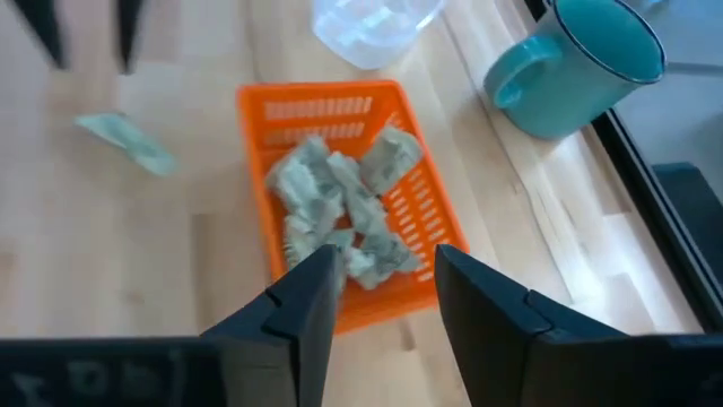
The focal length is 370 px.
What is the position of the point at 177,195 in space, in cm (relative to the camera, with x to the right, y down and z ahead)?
(-11.7, -0.4, 23.8)

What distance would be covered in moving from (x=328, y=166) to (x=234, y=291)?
102mm

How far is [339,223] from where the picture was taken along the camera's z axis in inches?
9.96

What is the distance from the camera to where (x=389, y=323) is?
0.792 feet

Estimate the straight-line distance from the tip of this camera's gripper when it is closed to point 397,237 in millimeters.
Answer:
147

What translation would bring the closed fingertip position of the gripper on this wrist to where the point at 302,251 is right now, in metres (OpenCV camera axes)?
(-0.045, 0.012, 0.113)

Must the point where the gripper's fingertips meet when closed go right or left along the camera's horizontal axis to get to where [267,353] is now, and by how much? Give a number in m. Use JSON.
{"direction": "left", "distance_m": 0.023}

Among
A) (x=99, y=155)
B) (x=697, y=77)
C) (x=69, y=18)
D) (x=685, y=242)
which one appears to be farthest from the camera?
(x=697, y=77)

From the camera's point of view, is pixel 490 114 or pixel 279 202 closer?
pixel 279 202

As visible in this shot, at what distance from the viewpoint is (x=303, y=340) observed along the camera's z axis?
65 mm

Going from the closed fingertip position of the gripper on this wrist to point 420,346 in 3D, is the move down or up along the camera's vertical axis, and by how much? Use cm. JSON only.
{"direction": "down", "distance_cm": 7.7}

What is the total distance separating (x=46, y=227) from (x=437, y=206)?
0.23 metres

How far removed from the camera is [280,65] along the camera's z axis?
1.014ft

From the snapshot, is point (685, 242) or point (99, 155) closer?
point (99, 155)

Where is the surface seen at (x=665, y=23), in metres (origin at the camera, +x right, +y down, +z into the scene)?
(2.102, -1.217, 2.494)

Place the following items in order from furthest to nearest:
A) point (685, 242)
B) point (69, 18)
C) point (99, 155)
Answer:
point (685, 242), point (69, 18), point (99, 155)

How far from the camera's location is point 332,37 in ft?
1.09

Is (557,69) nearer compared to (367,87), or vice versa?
(367,87)

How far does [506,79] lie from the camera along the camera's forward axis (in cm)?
30.4

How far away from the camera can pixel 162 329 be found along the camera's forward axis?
0.20 metres

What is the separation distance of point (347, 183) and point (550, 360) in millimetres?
200

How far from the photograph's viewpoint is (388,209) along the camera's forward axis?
0.892ft

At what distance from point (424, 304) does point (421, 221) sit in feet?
0.22

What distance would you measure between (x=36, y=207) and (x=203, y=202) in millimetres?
90

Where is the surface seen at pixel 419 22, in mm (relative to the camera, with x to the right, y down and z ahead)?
(64, -188, 384)

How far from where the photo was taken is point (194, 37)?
295 millimetres

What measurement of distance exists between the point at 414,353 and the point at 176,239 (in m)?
0.17
